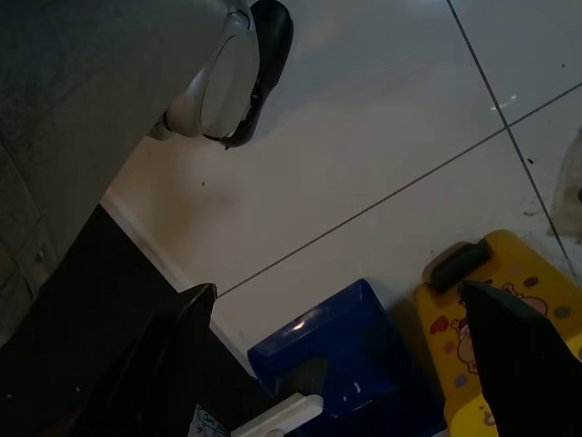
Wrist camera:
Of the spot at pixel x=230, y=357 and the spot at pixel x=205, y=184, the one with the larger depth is the spot at pixel x=230, y=357.
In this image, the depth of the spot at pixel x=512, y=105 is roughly 60.5 cm.
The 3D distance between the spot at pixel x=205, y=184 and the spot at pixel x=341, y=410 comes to 49.5 cm.
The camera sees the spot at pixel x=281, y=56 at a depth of 56.2 cm.
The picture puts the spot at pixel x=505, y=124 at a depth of 61.5 cm.
